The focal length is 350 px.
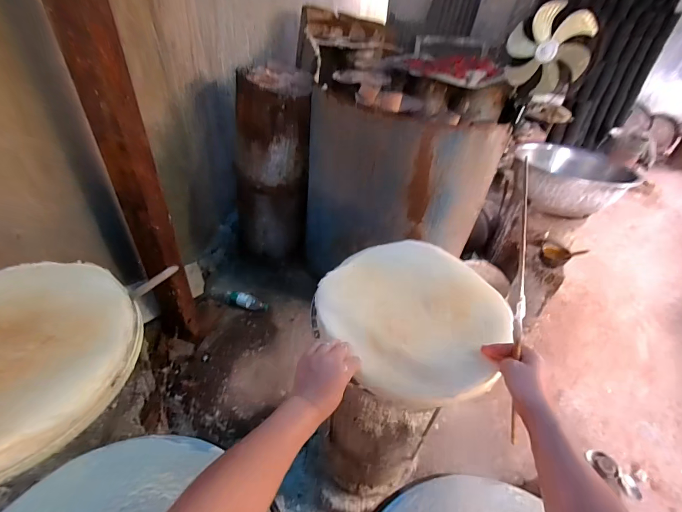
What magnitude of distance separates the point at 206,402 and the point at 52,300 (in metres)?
0.989

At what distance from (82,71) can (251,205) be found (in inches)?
40.71

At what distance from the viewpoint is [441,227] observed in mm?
1455

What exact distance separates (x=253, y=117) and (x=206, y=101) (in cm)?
39.9

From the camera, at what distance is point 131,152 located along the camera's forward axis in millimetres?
1021

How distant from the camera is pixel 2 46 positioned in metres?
0.828

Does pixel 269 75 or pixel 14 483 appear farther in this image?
pixel 269 75

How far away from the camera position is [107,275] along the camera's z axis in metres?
0.649

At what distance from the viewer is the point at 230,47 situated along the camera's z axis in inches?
74.52

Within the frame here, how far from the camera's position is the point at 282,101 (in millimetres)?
1477

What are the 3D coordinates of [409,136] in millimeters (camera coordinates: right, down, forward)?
(241, -421, 1223)

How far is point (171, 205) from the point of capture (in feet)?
5.234

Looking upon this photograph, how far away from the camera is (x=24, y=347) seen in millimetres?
537

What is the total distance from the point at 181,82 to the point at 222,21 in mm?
511

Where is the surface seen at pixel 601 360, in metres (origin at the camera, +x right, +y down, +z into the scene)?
(1.246, 0.499, 1.661)

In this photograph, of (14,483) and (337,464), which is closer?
(14,483)

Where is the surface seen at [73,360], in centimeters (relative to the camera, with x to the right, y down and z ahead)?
(-44.0, 17.1, 57.2)

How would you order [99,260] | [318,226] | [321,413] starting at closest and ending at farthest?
[321,413] < [99,260] < [318,226]

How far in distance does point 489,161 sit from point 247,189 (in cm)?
115.7

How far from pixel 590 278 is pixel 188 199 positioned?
2285 mm

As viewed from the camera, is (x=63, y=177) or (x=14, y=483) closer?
(x=14, y=483)

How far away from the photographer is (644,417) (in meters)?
1.481

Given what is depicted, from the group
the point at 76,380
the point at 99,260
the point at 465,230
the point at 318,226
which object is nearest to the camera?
the point at 76,380
